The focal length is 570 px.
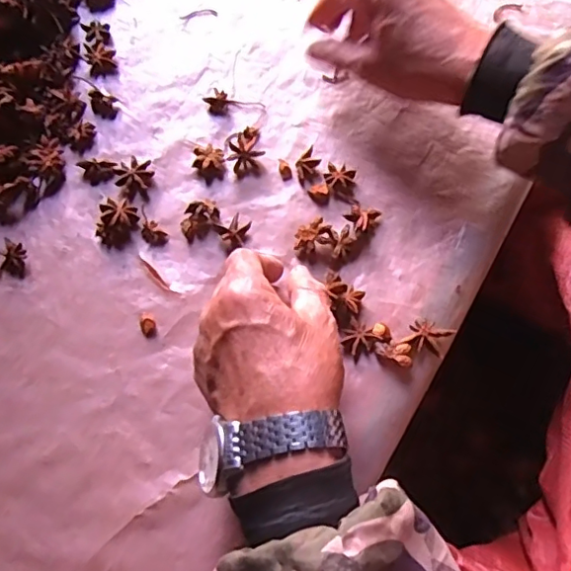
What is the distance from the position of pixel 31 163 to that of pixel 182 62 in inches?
6.00

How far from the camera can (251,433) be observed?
281 mm

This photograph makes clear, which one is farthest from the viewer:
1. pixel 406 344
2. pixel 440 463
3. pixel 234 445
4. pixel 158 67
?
pixel 440 463

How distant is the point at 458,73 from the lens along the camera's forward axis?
360 millimetres

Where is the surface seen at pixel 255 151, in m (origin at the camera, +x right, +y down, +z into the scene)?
(-0.023, -0.102, 0.434)

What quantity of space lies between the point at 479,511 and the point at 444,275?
0.932 feet

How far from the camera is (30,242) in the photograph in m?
0.410

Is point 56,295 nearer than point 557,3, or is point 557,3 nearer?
point 56,295

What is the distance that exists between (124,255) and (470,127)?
11.00 inches

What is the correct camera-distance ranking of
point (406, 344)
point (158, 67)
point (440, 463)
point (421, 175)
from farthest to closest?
point (440, 463)
point (158, 67)
point (421, 175)
point (406, 344)

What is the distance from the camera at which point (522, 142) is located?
33.9 centimetres

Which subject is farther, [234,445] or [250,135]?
[250,135]

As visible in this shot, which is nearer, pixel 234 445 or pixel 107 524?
pixel 234 445

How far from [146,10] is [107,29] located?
4.3 centimetres

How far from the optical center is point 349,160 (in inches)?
17.15

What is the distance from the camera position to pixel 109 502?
1.118 feet

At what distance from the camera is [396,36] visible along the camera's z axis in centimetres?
36.8

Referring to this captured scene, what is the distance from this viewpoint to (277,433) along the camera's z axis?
0.276 metres

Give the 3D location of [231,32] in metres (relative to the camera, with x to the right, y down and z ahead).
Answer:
(-0.047, -0.220, 0.491)

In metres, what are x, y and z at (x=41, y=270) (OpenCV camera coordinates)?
(-0.173, -0.011, 0.402)

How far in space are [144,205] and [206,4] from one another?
0.693 ft

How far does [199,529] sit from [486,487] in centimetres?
33.7

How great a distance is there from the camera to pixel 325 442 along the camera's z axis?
0.895 feet
